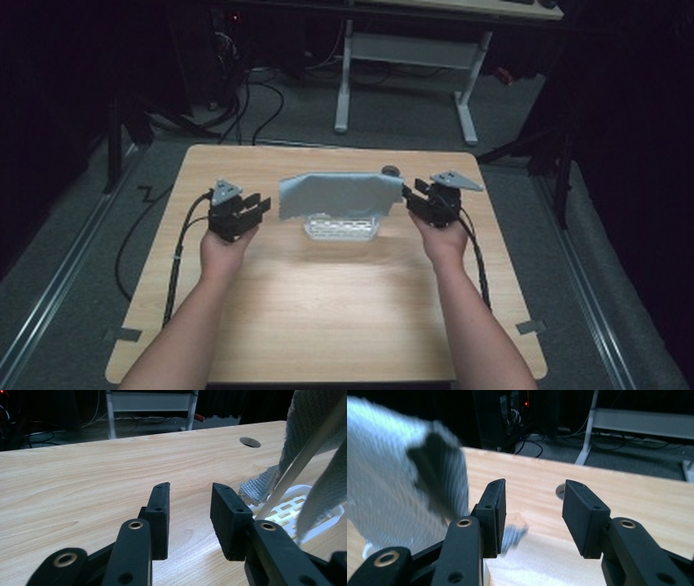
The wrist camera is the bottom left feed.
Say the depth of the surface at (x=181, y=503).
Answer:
Close to 24.2 centimetres.
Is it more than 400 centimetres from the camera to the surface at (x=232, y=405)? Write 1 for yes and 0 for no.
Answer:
0
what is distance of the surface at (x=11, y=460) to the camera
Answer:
I'd estimate 26.1 centimetres.
